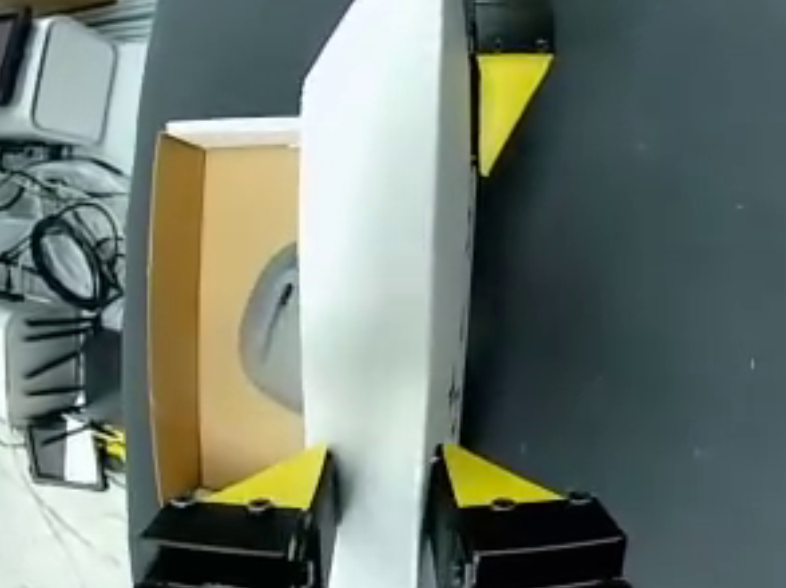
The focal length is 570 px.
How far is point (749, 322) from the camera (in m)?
0.232
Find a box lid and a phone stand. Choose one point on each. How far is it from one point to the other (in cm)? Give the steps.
Box lid: pixel (383, 386), depth ~ 12.6 cm
Phone stand: pixel (268, 311), depth ~ 27.0 cm
Offset across the image ~ 5.8 cm
Depth offset = 27.0 - 12.6 = 14.4 cm
Distance = sqrt(offset across the image**2 + depth offset**2) = sqrt(5.8**2 + 14.4**2) = 15.5 cm
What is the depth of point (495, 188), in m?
0.255
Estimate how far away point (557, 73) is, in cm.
24.9
